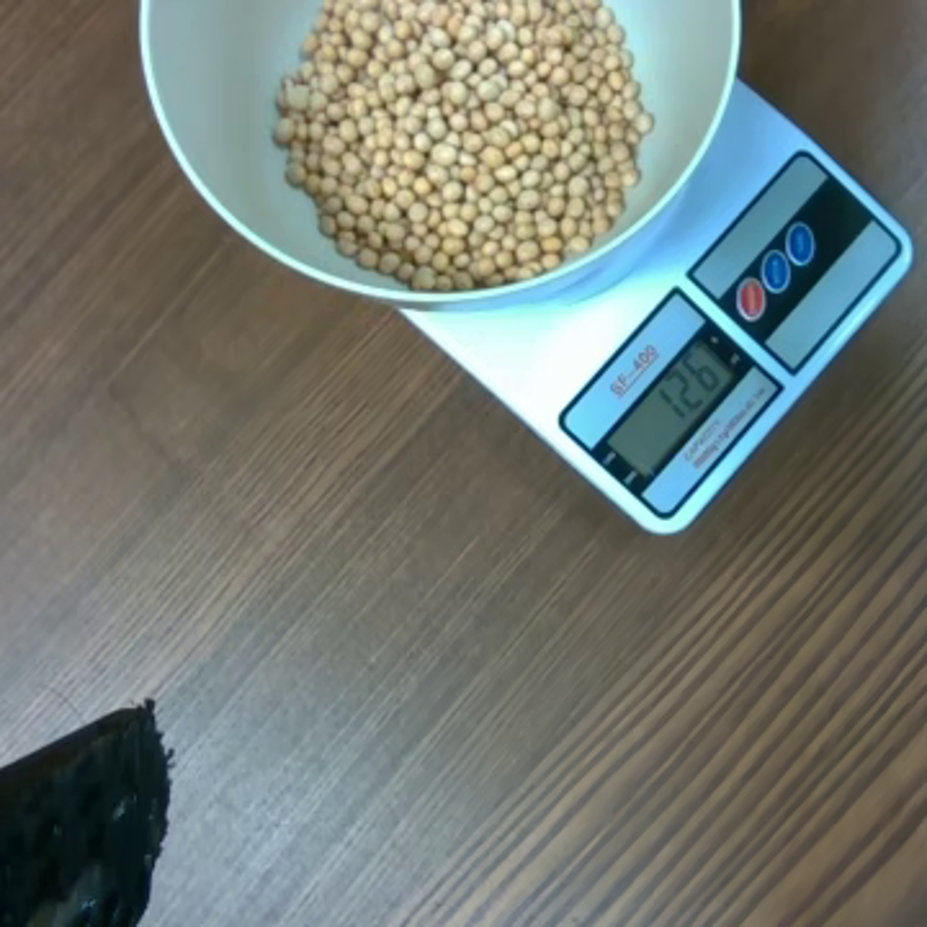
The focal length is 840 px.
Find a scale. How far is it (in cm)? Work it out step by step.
Position in the image: (655, 369)
Endpoints: (534, 432), (803, 133)
Span in pixels = √((803 - 534)² + (432 - 133)²) = 402 px
Real span ≈ 15.2 cm
Depth = focal length × real span / span in pixels = 840 × 15.2 / 402 = 31.8 cm
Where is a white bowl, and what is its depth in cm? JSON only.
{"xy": [220, 42], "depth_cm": 25.2}
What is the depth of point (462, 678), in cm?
31.3
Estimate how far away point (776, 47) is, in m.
0.340
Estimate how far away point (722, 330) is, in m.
0.308
